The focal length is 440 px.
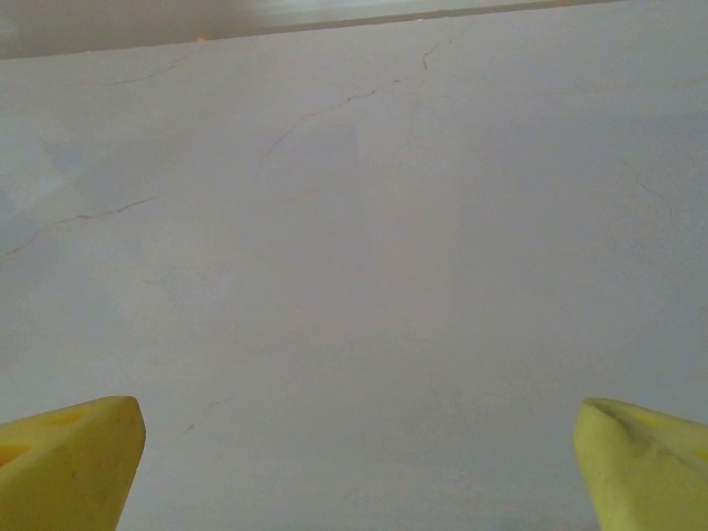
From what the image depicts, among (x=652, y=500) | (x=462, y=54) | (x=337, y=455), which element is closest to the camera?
(x=652, y=500)

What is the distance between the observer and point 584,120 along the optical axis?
0.26 metres

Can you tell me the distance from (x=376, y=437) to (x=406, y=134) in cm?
18.4

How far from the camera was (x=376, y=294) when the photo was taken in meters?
0.20

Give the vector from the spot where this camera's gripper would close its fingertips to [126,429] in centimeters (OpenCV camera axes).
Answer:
(-4.8, 0.0, -0.5)

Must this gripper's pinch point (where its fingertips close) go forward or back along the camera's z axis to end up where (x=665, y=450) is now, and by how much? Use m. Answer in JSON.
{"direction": "back", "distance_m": 0.026}

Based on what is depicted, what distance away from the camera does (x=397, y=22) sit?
36.9cm

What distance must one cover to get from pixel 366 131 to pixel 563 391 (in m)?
0.19

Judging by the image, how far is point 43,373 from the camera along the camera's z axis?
0.643ft

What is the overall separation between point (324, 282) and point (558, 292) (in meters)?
0.10

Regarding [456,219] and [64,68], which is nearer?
[456,219]

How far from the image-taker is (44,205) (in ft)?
0.90

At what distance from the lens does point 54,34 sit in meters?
0.43

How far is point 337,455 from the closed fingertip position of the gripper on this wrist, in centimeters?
7.3

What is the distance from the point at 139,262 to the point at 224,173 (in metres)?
0.08

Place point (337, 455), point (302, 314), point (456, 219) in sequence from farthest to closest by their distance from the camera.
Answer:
point (456, 219), point (302, 314), point (337, 455)

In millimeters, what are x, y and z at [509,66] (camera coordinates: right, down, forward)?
(111, -140, 304)

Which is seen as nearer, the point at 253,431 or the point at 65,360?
the point at 253,431

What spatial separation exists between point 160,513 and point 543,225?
0.20 m

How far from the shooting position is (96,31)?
425mm

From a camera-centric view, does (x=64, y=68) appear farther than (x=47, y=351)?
Yes

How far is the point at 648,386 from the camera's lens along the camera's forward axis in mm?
159

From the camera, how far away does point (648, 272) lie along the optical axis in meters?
0.19

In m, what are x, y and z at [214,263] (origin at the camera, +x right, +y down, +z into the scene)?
(-0.071, -0.001, 0.224)

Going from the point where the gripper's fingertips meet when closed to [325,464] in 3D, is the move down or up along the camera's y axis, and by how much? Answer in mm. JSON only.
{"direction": "down", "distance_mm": 38}

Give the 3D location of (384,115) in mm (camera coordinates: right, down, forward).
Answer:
(21, -99, 286)

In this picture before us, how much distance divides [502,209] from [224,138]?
18.7cm
